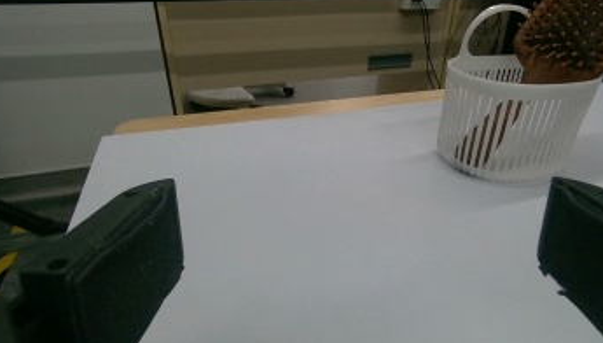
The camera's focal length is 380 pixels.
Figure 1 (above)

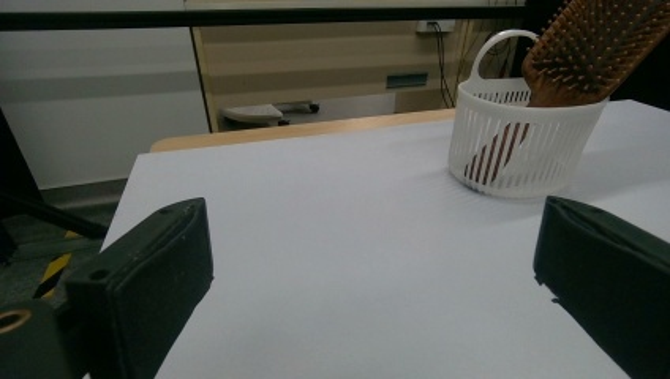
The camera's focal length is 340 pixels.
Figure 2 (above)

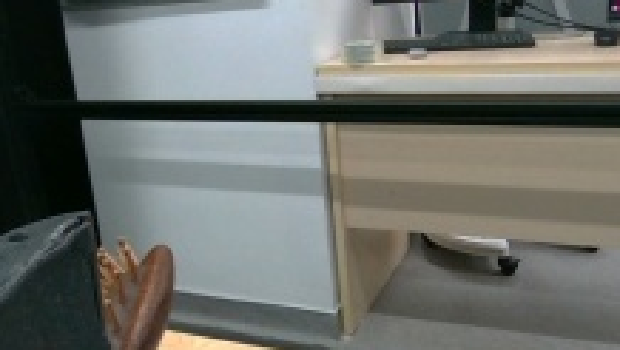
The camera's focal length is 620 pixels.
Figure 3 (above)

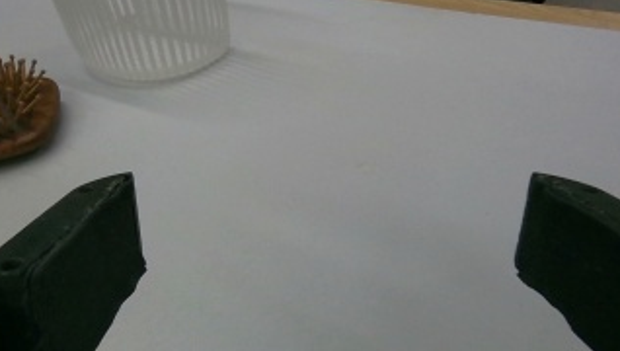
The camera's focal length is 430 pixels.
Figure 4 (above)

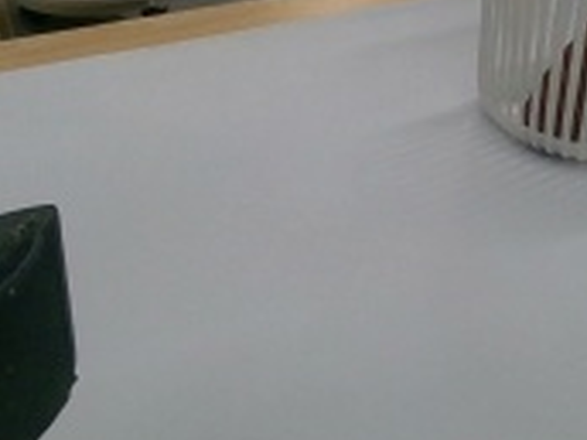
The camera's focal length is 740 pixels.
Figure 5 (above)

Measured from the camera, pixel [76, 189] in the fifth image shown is 12.1 in away.
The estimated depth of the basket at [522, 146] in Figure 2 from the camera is 11.9 in.
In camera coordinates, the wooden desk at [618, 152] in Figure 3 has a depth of 49.5 in.
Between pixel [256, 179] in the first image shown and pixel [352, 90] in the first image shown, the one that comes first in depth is pixel [256, 179] in the first image shown.
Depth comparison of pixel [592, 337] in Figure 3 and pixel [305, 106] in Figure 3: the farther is pixel [592, 337] in Figure 3.
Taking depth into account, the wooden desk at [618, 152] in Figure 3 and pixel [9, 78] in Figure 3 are 54.5 in apart.
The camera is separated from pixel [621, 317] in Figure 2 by 2.7 in.
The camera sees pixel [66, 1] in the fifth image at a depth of 72.3 in.
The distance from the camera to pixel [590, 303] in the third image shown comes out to 67.1 in.
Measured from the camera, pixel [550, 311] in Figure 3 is 66.2 in away.
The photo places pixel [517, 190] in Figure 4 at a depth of 8.1 in.
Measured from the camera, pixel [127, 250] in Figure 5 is 10.8 in away.
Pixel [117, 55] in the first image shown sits 50.7 in from the camera.
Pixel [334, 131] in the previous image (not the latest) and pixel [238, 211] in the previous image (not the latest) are 3.0 in apart.
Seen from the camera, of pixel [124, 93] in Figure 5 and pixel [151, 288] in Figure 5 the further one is pixel [124, 93] in Figure 5.
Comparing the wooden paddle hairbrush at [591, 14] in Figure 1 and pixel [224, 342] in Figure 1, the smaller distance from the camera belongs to pixel [224, 342] in Figure 1.
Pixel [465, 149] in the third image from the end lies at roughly 55.1 in from the camera.
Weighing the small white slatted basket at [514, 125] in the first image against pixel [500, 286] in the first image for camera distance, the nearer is pixel [500, 286] in the first image.
